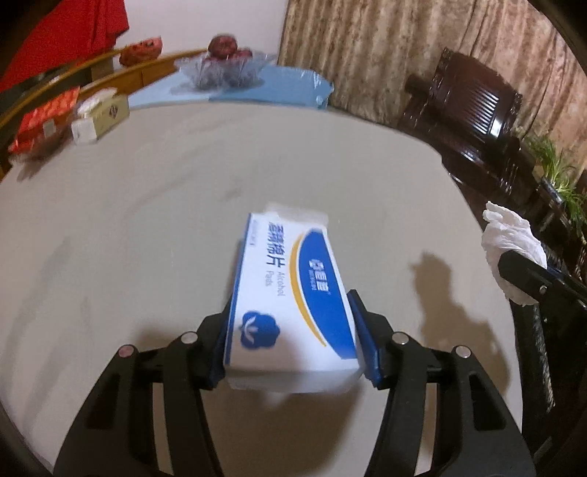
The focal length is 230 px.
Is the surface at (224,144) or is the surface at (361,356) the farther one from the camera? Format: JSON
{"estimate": "surface at (224,144)"}

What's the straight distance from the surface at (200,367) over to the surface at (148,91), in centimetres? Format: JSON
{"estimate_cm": 76.2}

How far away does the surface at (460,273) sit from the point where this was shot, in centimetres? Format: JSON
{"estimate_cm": 18.7}

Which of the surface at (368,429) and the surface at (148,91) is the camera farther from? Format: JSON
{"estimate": "surface at (148,91)"}

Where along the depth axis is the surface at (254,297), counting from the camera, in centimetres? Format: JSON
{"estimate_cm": 9.4}

